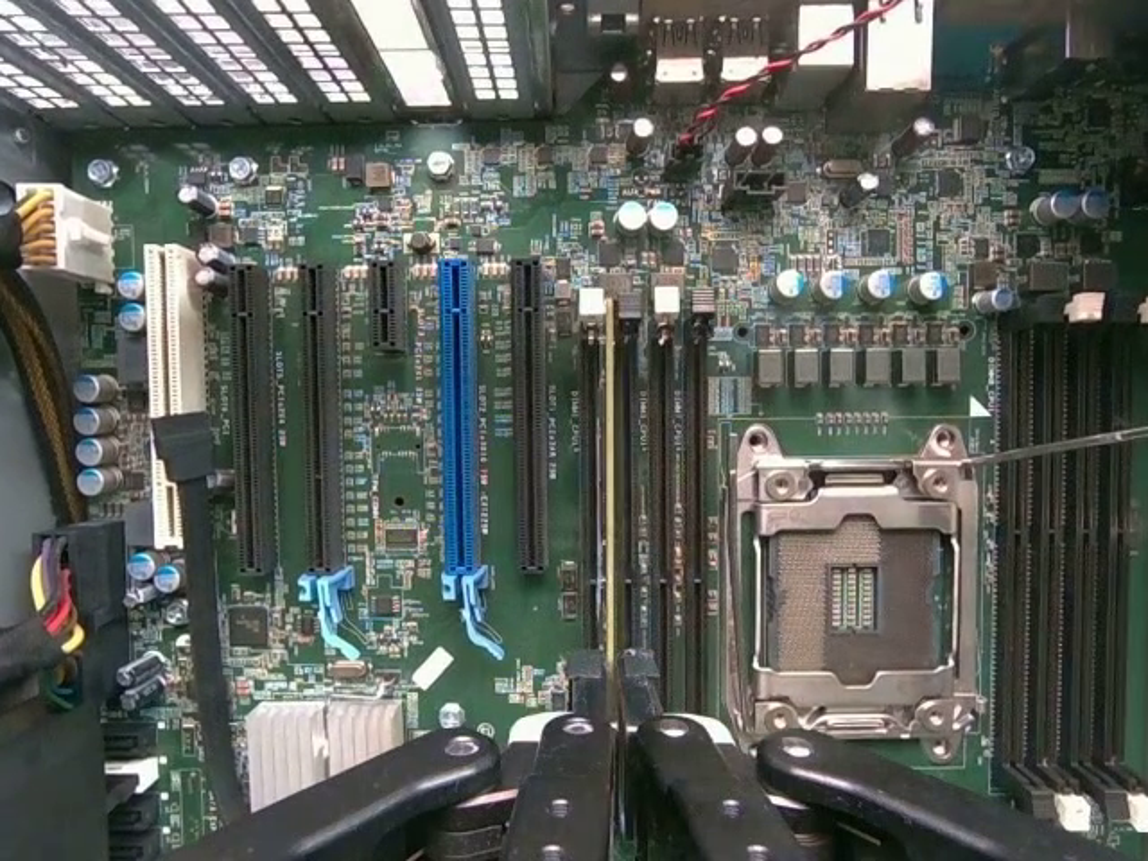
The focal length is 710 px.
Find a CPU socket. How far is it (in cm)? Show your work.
Location: (858, 565)
Opposite edges: (739, 593), (978, 593)
Size in pixels = 978 - 739 = 239 px
Real size ≈ 7.2 cm
Depth = focal length · real size / size in pixels = 710 · 7.2 / 239 = 21.4 cm
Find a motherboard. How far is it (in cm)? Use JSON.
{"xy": [551, 390], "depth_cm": 21.0}
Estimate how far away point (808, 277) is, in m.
0.208
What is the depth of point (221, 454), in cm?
21.1
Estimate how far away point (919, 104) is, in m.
0.191
